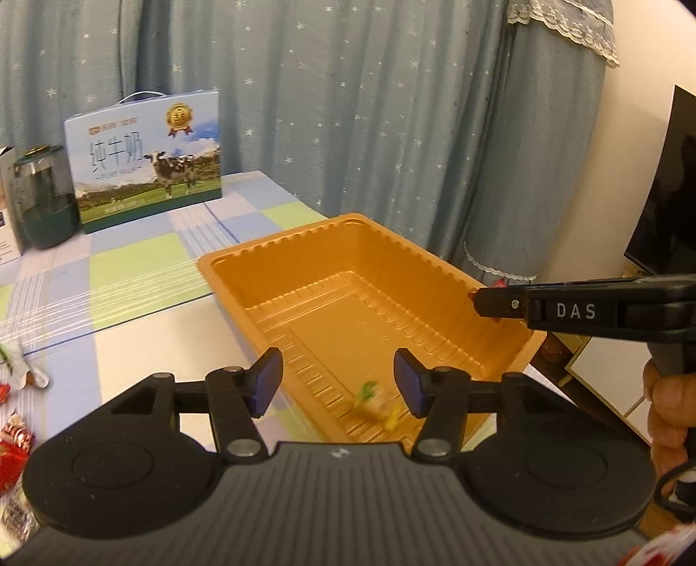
Q: Tell me the distance from the camera to the checked tablecloth located at (130, 261). Use cm. A rough figure will do. Format: JSON
A: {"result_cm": 39}
Q: Please tell me whether the spot at pixel (590, 176) or the orange plastic tray located at (348, 261) is farther from the camera. Format: JSON
A: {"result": "spot at pixel (590, 176)"}
Q: What's the depth to the spot at pixel (393, 116) (cm)? A rough figure will do. Format: JSON
A: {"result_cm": 99}
Q: How far away does the spot at pixel (192, 261) sit from the point where this was shot (cm)? A rough figure will do. Format: JSON
A: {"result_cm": 40}
Q: Which is closer to where the photo was taken from, the spot at pixel (279, 115) or the spot at pixel (118, 213)? Format: JSON
A: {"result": "spot at pixel (118, 213)"}
Q: Are the camera and the spot at pixel (98, 199) less than 80 cm apart? Format: JSON
A: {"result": true}
